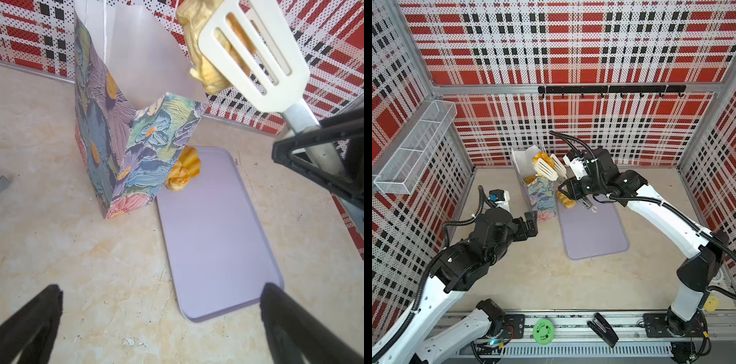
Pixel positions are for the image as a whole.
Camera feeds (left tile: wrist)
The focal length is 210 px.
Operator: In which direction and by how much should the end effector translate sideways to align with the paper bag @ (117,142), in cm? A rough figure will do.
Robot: 5 centimeters left
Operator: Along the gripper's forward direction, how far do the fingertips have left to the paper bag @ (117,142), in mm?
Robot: 182 millimeters
